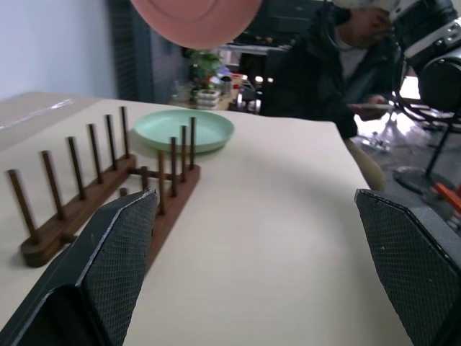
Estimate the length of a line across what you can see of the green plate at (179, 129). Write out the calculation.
Physical size ≈ 18.3 cm
Edges: (134, 128), (232, 132)
Apparent size = √((232 - 134)² + (132 - 128)²) = 98 px
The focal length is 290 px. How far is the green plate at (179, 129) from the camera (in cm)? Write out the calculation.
Depth = focal length × physical size / apparent size = 290 × 18.3 / 98 = 54.2 cm
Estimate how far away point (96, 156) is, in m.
0.349
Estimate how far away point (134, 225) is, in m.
0.081
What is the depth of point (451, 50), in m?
0.315
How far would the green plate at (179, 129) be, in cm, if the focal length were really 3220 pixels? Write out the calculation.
Depth = focal length × physical size / apparent size = 3220 × 18.3 / 98 = 601.3 cm
